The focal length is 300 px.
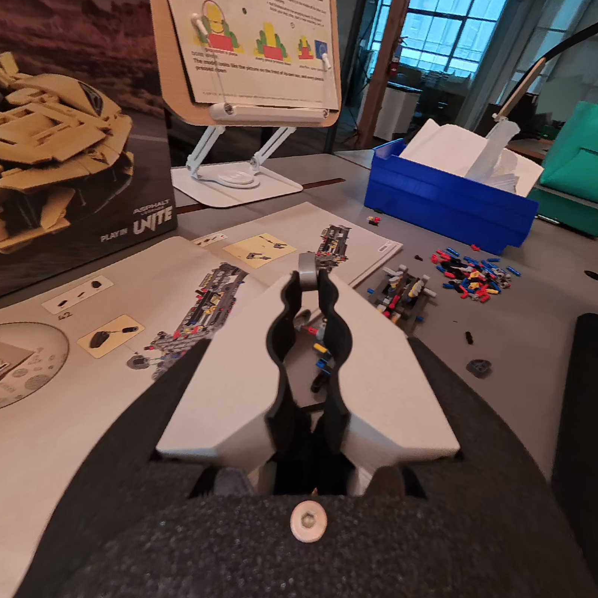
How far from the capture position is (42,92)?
0.795ft

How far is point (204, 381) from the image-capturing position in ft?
0.27

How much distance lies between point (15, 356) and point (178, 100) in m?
0.31

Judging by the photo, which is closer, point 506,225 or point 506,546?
point 506,546

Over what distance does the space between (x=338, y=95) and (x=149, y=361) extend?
1.786ft

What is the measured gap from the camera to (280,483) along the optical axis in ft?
0.60

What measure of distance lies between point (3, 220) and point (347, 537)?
1.078 ft

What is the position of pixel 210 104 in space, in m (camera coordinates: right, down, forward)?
(-0.108, -0.240, 0.392)

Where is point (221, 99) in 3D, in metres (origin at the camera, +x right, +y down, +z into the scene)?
(-0.095, -0.248, 0.395)

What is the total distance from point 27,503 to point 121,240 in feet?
0.84

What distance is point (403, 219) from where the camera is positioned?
0.57 metres

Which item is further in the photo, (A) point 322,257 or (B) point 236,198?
(B) point 236,198

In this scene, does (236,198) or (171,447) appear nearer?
(171,447)

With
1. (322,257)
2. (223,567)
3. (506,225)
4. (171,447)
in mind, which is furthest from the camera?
(506,225)

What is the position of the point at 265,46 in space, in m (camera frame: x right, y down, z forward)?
(-0.043, -0.343, 0.431)

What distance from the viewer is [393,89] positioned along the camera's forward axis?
15.523ft

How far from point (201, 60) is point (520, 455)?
1.544 ft

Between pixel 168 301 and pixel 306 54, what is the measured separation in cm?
44.7

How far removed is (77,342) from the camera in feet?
0.80

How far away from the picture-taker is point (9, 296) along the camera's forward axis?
0.27 metres

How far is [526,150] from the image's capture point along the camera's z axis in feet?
7.35

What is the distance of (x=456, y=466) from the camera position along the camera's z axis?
0.193ft

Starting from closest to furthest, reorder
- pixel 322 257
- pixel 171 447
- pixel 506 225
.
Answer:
pixel 171 447
pixel 322 257
pixel 506 225
